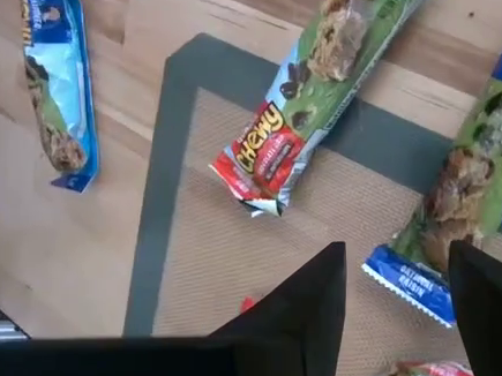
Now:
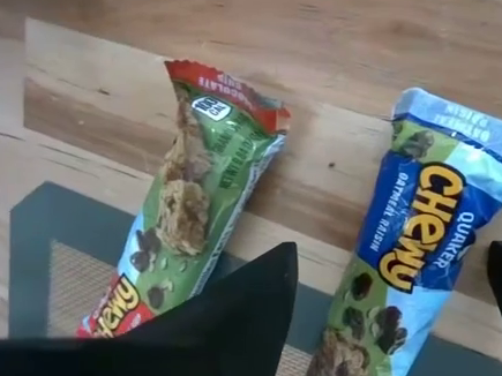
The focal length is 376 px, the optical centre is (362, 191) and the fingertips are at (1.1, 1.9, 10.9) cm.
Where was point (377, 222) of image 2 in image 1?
out of view
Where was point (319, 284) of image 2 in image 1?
[439, 127]
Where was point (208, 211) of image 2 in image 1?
[362, 39]
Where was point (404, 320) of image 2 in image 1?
out of view
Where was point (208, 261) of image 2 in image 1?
[349, 92]
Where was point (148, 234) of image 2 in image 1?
[299, 66]
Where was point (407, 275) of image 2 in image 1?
out of view
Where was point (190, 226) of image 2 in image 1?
[344, 53]
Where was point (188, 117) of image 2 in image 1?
out of view
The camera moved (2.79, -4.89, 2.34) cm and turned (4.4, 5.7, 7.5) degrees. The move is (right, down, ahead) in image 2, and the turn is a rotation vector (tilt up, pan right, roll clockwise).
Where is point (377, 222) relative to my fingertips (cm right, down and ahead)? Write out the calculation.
In image 1: out of view, so can't triangulate
Depth ≈ 9.7 cm
Right of the camera = (x - centre x) × depth / focal length = (377 - 362) × 9.7 / 376 = 0.4 cm
Down from the camera = (y - centre y) × depth / focal length = (222 - 191) × 9.7 / 376 = 0.8 cm
From the fingertips = (right, down, depth) - fingertips = (0.4, 0.8, 9.7) - (1.1, 1.9, 10.9) = (-0.7, -1.1, -1.2) cm
Between the fingers? maybe
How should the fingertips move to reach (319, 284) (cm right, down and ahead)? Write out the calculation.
In image 1: (439, 127)
Lens distortion: small
Without the rotation = (439, 127) rotated by (-4.4, -5.7, -7.5) degrees = (393, 150)
Disparity in y = 150 - 284 = -134 px
Pixels from centre = 150 - 191 = -41 px
Depth = (focal length × move down - pixels from centre × move ahead) / disparity = (376 × (-4.89) - (-41) × 2.34) / (-134) = (-1838.64 - (-95.94)) / (-134) = -1742.7 / (-134) = 13.0 cm
Right of the camera = (x - centre x) × depth / focal length = (319 - 362) × 13.0 / 376 = -1.5 cm
Down from the camera = (y - centre y) × depth / focal length = (284 - 191) × 13.0 / 376 = 3.2 cm
From the fingertips = (right, down, depth) - fingertips = (-1.5, 3.2, 13.0) - (1.1, 1.9, 10.9) = (-2.6, 1.3, 2.1) cm
Between the fingers? no
